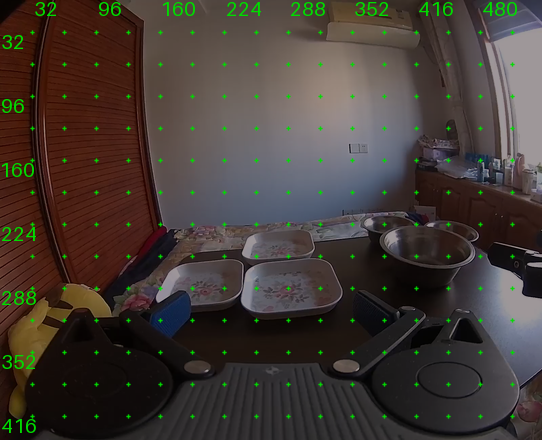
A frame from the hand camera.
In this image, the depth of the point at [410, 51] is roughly 164.6 cm.
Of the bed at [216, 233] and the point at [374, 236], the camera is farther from the bed at [216, 233].
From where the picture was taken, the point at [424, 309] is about 30.0 cm away.
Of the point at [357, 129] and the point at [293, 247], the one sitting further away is the point at [357, 129].
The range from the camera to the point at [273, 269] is 44.3 cm.
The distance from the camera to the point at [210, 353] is 27.8 cm.
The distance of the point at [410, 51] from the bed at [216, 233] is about 239.2 cm.
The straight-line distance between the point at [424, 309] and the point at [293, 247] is 31.0 cm.
